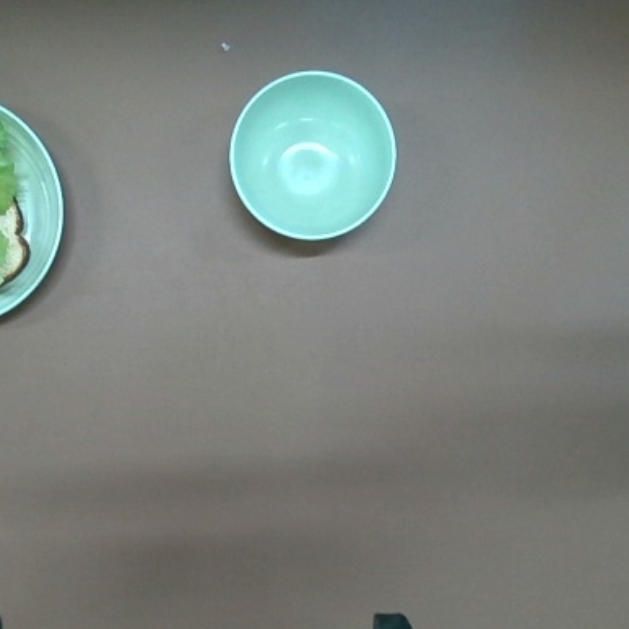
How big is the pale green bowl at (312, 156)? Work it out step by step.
Actual size ≈ 13.3 cm
Edge pixels: (312, 72), (312, 239)
Apparent size = 239 - 72 = 167 px
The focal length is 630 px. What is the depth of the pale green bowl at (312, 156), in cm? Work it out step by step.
Depth = focal length × actual size / apparent size = 630 × 13.3 / 167 = 50.2 cm
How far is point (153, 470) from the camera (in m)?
0.582
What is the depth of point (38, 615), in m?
0.592
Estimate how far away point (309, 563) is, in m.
0.590
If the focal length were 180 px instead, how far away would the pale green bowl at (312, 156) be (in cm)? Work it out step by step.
Depth = focal length × actual size / apparent size = 180 × 13.3 / 167 = 14.3 cm
